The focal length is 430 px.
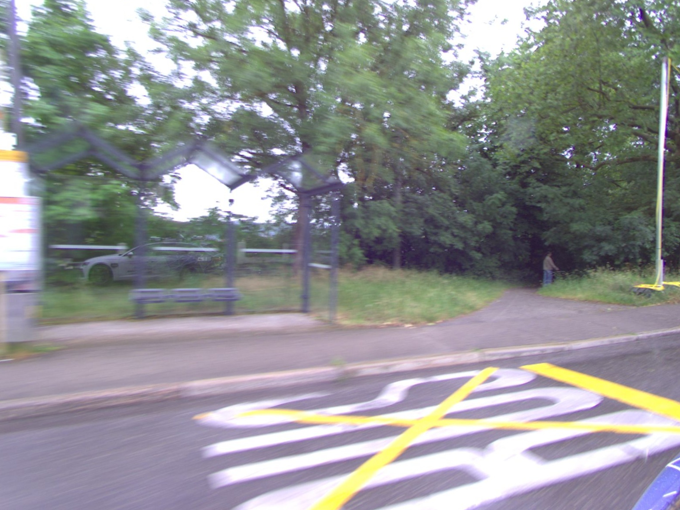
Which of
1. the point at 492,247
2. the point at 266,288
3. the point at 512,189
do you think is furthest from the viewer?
the point at 492,247

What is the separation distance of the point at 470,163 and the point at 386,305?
12.4 m

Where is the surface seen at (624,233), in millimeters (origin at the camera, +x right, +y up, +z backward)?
(9837, 701, -14941)

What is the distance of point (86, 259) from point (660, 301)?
1442 centimetres

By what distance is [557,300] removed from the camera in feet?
36.3

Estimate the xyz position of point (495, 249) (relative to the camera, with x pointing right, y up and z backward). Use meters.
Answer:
(7.92, 0.25, -22.06)

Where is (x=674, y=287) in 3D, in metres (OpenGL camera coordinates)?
(8.32, -0.77, -10.78)

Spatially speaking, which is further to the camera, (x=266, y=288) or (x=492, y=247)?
(x=492, y=247)

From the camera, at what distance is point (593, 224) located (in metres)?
15.5

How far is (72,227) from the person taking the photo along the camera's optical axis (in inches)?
369

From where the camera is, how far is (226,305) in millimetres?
8186

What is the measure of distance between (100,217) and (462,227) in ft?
41.7

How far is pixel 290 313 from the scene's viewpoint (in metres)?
8.19

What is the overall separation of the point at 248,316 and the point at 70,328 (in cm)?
273

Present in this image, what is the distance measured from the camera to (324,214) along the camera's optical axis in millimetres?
19502

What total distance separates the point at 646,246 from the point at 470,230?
5.93 m

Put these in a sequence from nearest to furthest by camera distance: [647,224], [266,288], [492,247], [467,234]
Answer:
[266,288], [647,224], [467,234], [492,247]

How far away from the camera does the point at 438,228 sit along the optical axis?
16.9m

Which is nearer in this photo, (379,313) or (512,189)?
(379,313)

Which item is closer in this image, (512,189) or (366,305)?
(366,305)

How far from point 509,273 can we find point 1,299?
19.7 metres

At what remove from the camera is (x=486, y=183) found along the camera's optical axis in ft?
60.3

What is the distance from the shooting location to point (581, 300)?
1108 cm
